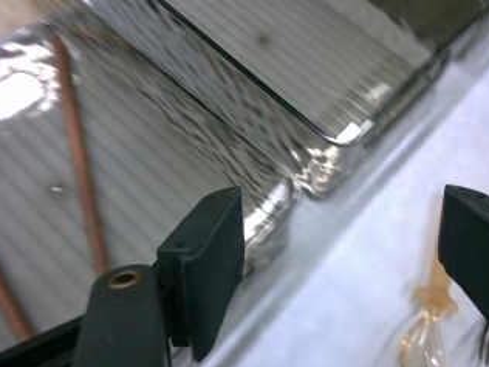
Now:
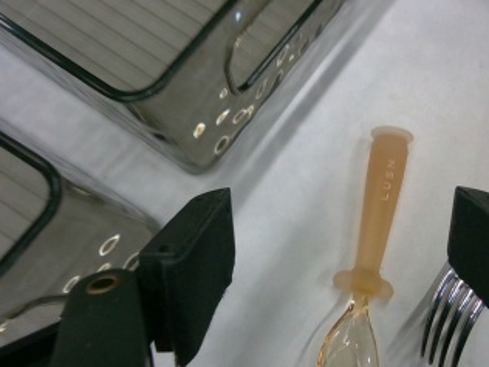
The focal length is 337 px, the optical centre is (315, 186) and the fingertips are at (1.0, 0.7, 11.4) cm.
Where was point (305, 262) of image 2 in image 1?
[391, 278]
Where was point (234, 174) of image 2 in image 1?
[342, 205]
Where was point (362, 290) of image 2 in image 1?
[435, 303]
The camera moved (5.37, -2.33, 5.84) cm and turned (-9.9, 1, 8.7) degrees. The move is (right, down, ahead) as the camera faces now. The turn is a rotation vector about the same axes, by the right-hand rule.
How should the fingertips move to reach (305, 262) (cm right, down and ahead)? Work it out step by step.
Match in image 1: (391, 278)
Lens distortion: small
Corrected for the turn = (391, 278) rotated by (9.9, -1, -8.7) degrees = (391, 206)
Disparity in x = 391 - 305 = 86 px
Pixels from centre = 391 - 315 = 76 px
Depth = (focal length * move right - pixels from centre * move ahead) / disparity = (337 * 5.37 - 76 * 5.84) / 86 = (1809.69 - 443.84) / 86 = 1365.85 / 86 = 15.9 cm
Right of the camera = (x - centre x) * depth / focal length = (305 - 315) * 15.9 / 337 = -0.5 cm
Down from the camera = (y - centre y) * depth / focal length = (262 - 186) * 15.9 / 337 = 3.6 cm
From the fingertips = (right, down, depth) - fingertips = (-0.5, 3.6, 15.9) - (1.0, 0.7, 11.4) = (-1.5, 2.9, 4.5) cm
Would closing now pinch that exact spot? no
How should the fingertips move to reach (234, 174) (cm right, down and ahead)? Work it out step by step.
Match in image 1: (342, 205)
Lens distortion: small
Corrected for the turn = (342, 205) rotated by (9.9, -1, -8.7) degrees = (334, 143)
Disparity in x = 334 - 234 = 100 px
Pixels from centre = 334 - 315 = 19 px
Depth = (focal length * move right - pixels from centre * move ahead) / disparity = (337 * 5.37 - 19 * 5.84) / 100 = (1809.69 - 110.96) / 100 = 1698.73 / 100 = 17.0 cm
Right of the camera = (x - centre x) * depth / focal length = (234 - 315) * 17.0 / 337 = -4.1 cm
Down from the camera = (y - centre y) * depth / focal length = (174 - 186) * 17.0 / 337 = -0.6 cm
From the fingertips = (right, down, depth) - fingertips = (-4.1, -0.6, 17.0) - (1.0, 0.7, 11.4) = (-5.1, -1.3, 5.6) cm
Would closing now pinch that exact spot? no
